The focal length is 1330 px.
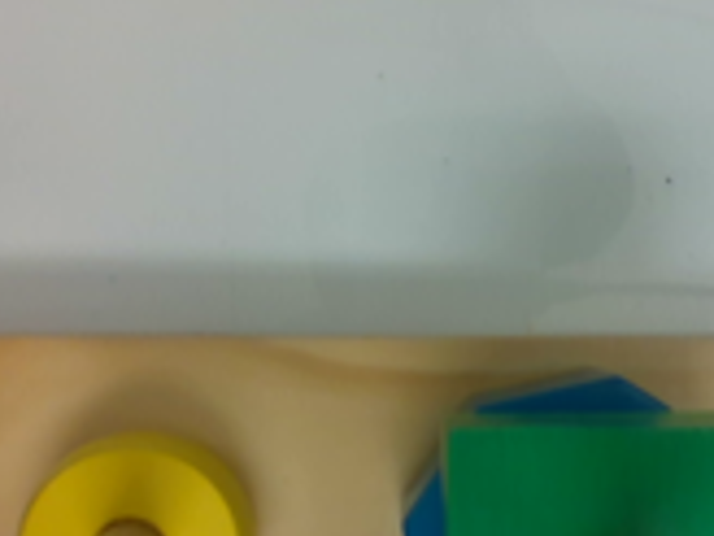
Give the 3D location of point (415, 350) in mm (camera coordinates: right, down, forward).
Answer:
(13, 18, 294)

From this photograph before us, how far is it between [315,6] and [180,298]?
0.242ft

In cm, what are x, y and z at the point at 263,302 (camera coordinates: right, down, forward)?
(-2.2, 0.8, 31.4)

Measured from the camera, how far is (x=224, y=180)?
31.5 centimetres

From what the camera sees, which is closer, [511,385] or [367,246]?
[511,385]

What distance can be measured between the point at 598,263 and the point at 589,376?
33mm

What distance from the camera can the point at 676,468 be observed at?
0.223 metres

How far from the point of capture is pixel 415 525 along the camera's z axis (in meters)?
0.264

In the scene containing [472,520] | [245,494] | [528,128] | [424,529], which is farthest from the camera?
[528,128]

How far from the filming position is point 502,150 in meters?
0.313

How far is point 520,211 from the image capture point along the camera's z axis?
0.313 meters

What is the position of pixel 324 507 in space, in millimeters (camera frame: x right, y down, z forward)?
(-7, 53, 294)

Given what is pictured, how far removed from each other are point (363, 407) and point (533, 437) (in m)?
0.075

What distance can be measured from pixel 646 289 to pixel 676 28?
0.201 ft

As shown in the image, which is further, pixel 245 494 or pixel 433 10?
pixel 433 10

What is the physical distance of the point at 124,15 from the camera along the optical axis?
31.6 cm

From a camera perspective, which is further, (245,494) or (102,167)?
(102,167)

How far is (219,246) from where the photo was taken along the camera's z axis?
1.033 feet

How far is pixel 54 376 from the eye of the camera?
295 millimetres

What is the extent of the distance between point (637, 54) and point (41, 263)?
146 millimetres

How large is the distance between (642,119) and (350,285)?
0.079 meters

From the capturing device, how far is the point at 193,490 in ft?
0.903

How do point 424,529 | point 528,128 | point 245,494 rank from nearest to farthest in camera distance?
1. point 424,529
2. point 245,494
3. point 528,128
